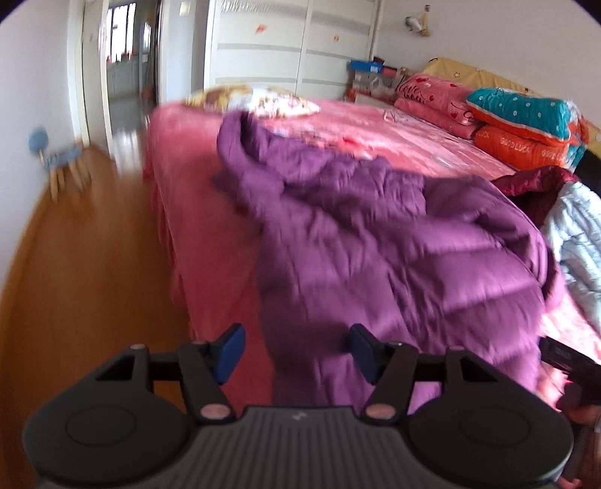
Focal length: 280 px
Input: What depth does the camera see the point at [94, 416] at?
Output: 0.048 m
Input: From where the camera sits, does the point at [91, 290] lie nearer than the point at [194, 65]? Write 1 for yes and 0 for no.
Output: 1
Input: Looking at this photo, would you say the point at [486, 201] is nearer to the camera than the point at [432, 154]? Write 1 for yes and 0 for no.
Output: 1
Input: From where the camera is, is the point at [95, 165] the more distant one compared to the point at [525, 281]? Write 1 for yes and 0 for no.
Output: 1
